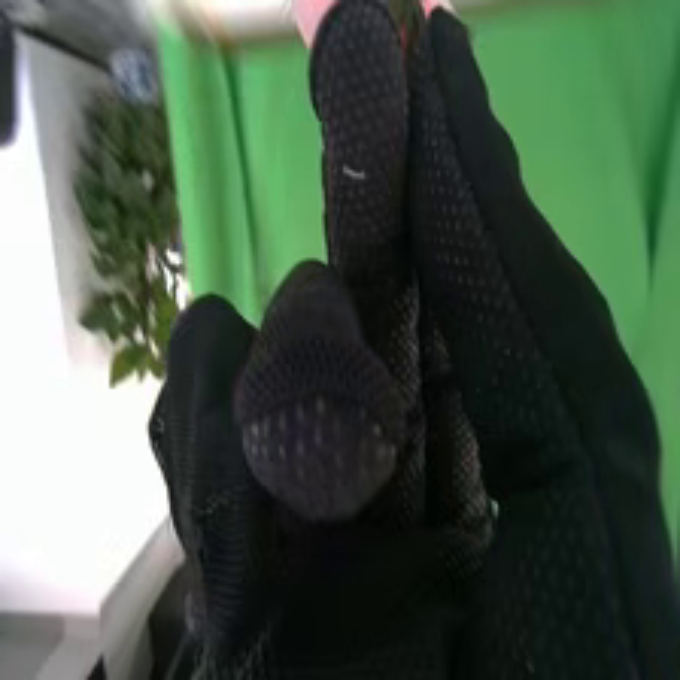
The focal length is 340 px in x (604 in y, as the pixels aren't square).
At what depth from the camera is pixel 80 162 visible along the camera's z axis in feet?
8.00

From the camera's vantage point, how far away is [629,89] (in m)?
1.00

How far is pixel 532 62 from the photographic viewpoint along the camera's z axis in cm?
100.1

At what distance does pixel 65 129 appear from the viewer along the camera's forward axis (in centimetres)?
234.7

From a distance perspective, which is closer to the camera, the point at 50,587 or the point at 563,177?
the point at 563,177

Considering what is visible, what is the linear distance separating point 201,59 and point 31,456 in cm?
235.3

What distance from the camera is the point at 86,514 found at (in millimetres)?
2508

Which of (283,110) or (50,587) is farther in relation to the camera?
(50,587)

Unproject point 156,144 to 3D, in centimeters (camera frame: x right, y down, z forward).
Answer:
(-140.3, -81.6, 255.6)

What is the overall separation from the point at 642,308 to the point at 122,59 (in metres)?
3.09

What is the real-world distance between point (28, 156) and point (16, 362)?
2.629ft

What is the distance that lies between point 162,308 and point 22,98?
1.07m

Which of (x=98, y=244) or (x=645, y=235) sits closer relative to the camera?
(x=645, y=235)

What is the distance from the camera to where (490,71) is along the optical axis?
1.01 metres

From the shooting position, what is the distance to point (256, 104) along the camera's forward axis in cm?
124.4

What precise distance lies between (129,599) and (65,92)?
2237mm

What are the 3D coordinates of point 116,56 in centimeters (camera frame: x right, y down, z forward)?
(-164.0, -114.7, 246.0)

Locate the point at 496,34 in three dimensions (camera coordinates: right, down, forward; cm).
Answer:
(45.0, -50.1, 100.2)

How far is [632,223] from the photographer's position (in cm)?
104.4

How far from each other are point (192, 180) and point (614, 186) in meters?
1.39

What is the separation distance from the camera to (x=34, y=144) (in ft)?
7.25
